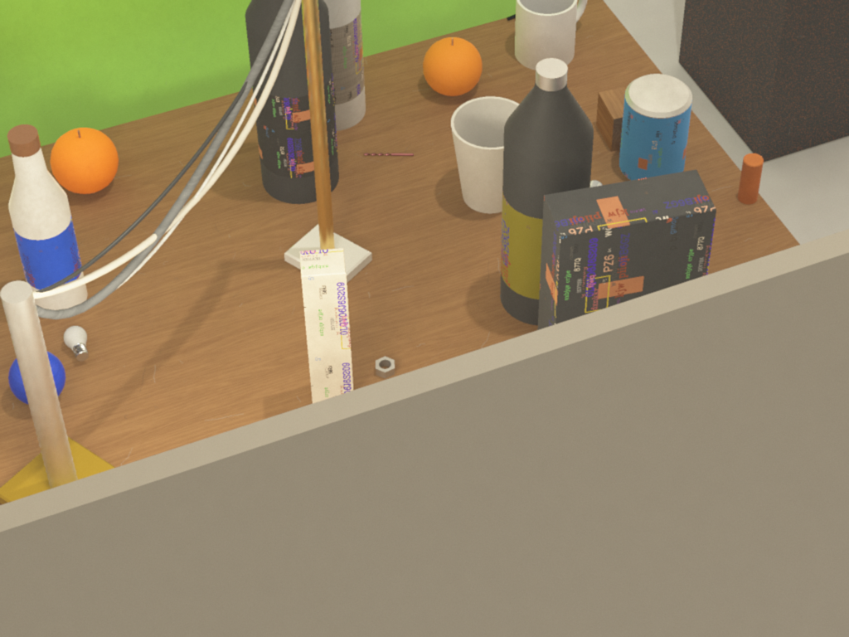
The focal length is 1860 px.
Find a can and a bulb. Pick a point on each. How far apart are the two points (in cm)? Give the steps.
Can: at (655, 127), depth ~ 203.3 cm
Bulb: at (77, 342), depth ~ 192.4 cm
Gap across the image ~ 65.5 cm
Depth gap = 203.3 - 192.4 = 10.9 cm
Total distance = sqrt(gap across the image**2 + depth gap**2) = sqrt(65.5**2 + 10.9**2) = 66.4 cm
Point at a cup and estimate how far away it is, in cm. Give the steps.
Pixel: (482, 150)
Opposite edges: (469, 207), (487, 97)
Span in the image = sqrt((487 - 469)**2 + (207 - 97)**2) = 111 px
Physical span ~ 12.3 cm
Depth = focal length * physical span / span in the image = 1860 * 12.3 / 111 = 206.1 cm
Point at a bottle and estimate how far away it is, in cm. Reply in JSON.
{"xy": [42, 222], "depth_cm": 187.6}
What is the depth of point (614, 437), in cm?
132.4
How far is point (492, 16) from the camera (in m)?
2.429
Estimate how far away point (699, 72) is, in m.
3.331
